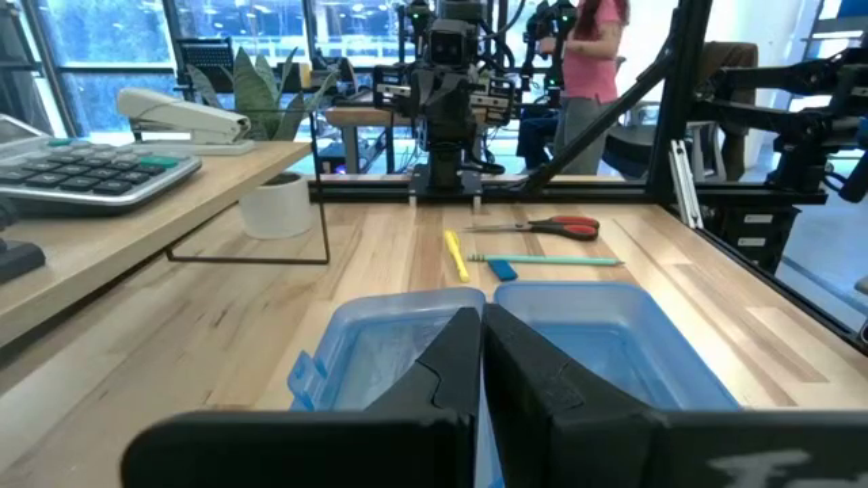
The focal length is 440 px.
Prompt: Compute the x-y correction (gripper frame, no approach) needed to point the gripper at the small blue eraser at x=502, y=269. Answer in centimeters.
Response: 6.2 centimeters right and 14.1 centimeters down

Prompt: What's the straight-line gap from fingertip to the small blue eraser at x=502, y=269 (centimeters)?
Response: 40.5 centimeters

